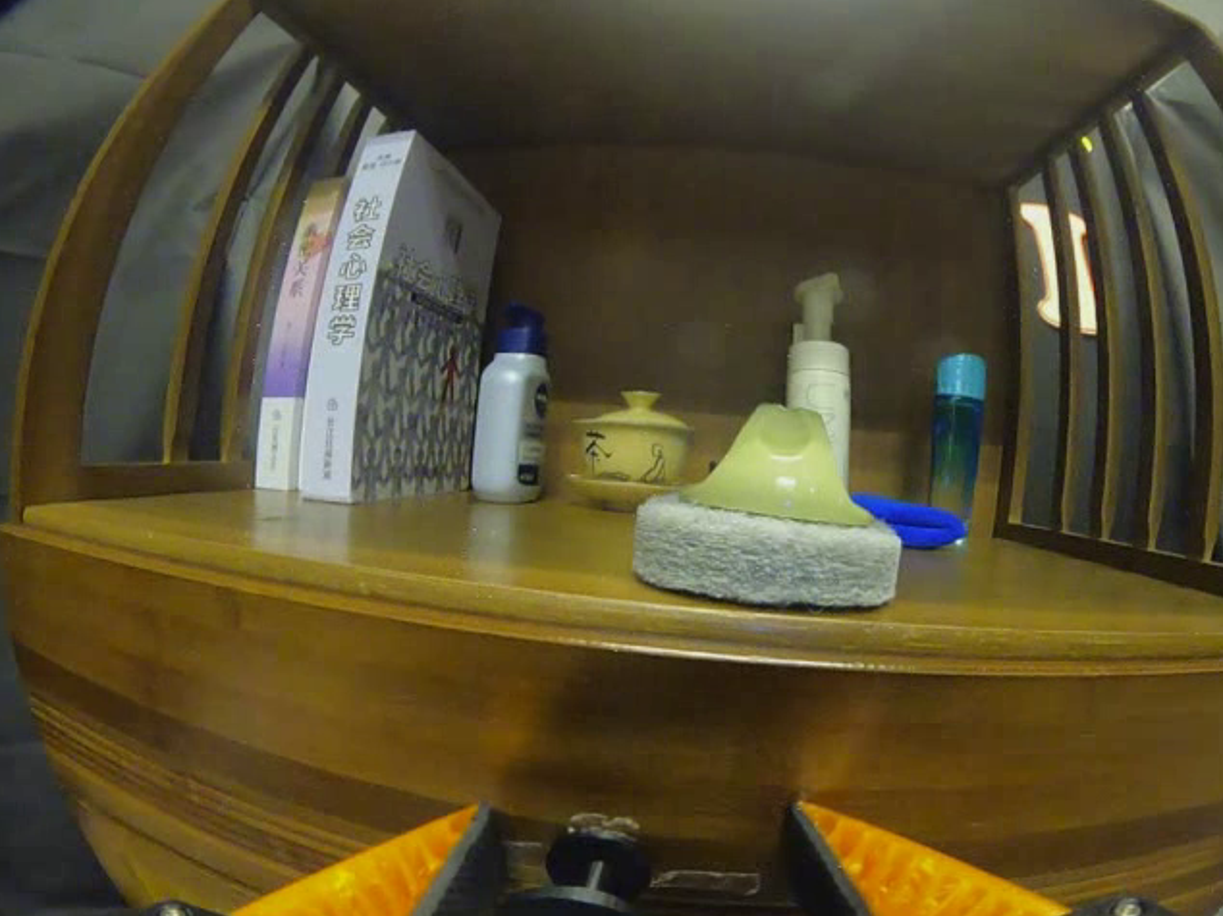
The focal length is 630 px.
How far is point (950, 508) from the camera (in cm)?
39.1
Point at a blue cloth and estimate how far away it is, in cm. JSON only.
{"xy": [928, 529], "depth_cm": 31.7}
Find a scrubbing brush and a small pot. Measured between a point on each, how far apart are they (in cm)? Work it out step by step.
Scrubbing brush: pixel (757, 538), depth: about 15.3 cm
Small pot: pixel (627, 442), depth: about 36.4 cm
Gap in the image plane: about 7.8 cm
Depth gap = 36.4 - 15.3 = 21.1 cm
Total distance = sqrt(gap in the image plane^2 + depth gap^2) = sqrt(7.8^2 + 21.1^2) = 22.5 cm
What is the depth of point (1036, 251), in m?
0.38
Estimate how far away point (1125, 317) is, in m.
0.28
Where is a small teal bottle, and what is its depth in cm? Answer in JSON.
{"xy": [963, 371], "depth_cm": 35.9}
